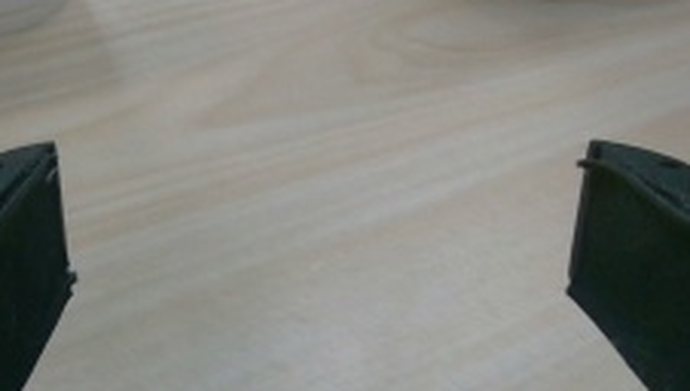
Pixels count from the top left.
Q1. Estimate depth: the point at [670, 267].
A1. 8.4 cm.

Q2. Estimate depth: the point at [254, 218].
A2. 17.8 cm.

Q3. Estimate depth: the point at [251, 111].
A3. 20.5 cm.

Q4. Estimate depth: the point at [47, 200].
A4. 8.8 cm.

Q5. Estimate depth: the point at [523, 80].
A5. 23.7 cm.

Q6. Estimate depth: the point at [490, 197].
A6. 19.8 cm.

